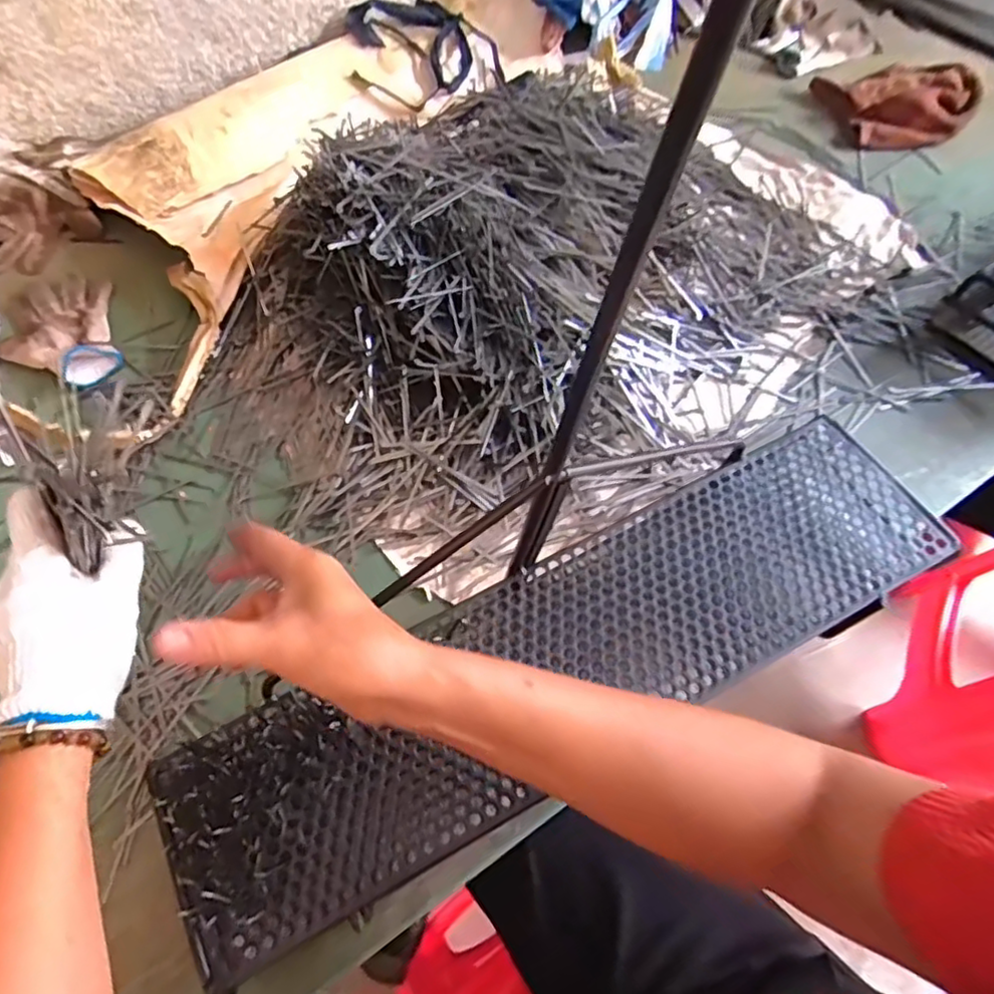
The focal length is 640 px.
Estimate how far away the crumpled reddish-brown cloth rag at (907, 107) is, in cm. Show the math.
Edge pixels: (810, 95), (983, 91)
True span ≈ 23.4 cm
Span in pixels = √((983 - 810)² + (95 - 91)²) = 173 px
Depth = focal length · true span / span in pixels = 640 · 23.4 / 173 = 86.6 cm
